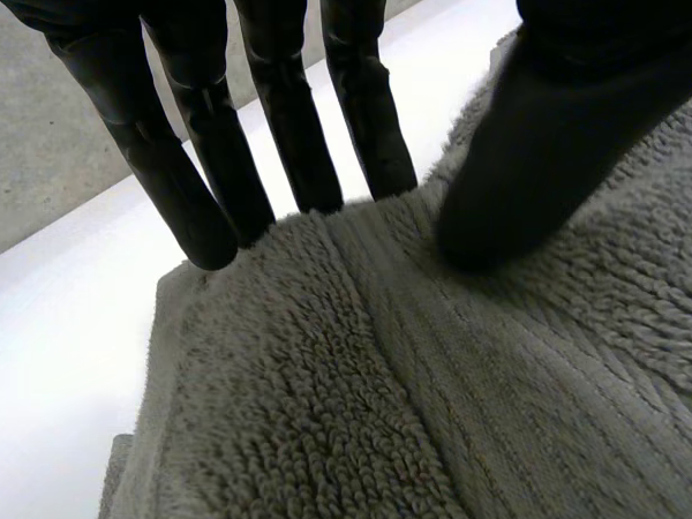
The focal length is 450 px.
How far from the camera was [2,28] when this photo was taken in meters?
0.44

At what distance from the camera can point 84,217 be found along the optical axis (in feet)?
1.46

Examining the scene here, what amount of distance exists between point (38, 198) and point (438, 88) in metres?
0.43

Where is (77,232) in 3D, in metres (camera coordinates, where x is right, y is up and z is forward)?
(-0.246, 0.025, 0.410)

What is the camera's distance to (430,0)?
74.4 cm

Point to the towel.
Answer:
(373,420)

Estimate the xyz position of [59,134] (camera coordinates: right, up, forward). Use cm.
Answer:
(-31.4, 13.7, 48.7)

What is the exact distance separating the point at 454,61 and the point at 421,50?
0.08 m

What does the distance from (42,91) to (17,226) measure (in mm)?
146

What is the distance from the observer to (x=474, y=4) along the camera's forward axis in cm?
57.2

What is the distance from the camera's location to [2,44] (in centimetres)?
44.3

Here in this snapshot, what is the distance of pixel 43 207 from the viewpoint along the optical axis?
0.49 metres

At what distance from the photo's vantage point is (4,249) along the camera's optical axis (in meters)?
0.47

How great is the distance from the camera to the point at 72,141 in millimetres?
495

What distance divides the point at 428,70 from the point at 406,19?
0.32 m
